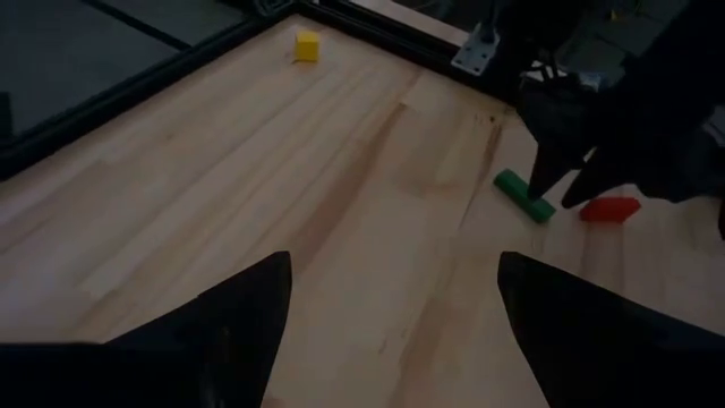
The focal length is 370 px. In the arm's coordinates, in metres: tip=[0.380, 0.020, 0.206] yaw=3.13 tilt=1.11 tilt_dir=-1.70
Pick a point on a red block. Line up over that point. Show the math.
Red block: pixel (610, 209)
Going straight down, the gripper lands: below the picture
Error right in the picture ~ 0.321 m
Error up in the picture ~ 0.229 m
Picture right, in the arm's axes = (cos(yaw), sin(yaw)) = (cos(3.13), sin(3.13)) = (-1.000, 0.012)
Picture up, in the arm's axes = (-sin(yaw), cos(yaw)) = (-0.012, -1.000)
Move = error right * picture right + error up * picture up = 0.321 * (-1.000, 0.012) + 0.229 * (-0.012, -1.000) = (-0.324, -0.225) m
Target = tip + move = (0.380, 0.020) + (-0.324, -0.225) = (0.056, -0.205) m
Distance to move = sqrt((-0.324)**2 + (-0.225)**2) = 0.394 m
Lined up before the move (within 0.02 m)? 0.394 >= 0.02, so no
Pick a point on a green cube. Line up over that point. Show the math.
Green cube: pixel (510, 183)
Going straight down, the gripper lands: below the picture
Error right in the picture ~ 0.206 m
Error up in the picture ~ 0.257 m
Picture right, in the arm's axes = (cos(yaw), sin(yaw)) = (cos(3.13), sin(3.13)) = (-1.000, 0.012)
Picture up, in the arm's axes = (-sin(yaw), cos(yaw)) = (-0.012, -1.000)
Move = error right * picture right + error up * picture up = 0.206 * (-1.000, 0.012) + 0.257 * (-0.012, -1.000) = (-0.209, -0.255) m
Target = tip + move = (0.380, 0.020) + (-0.209, -0.255) = (0.171, -0.235) m
Distance to move = sqrt((-0.209)**2 + (-0.255)**2) = 0.330 m
Lined up before the move (within 0.02 m)? 0.330 >= 0.02, so no
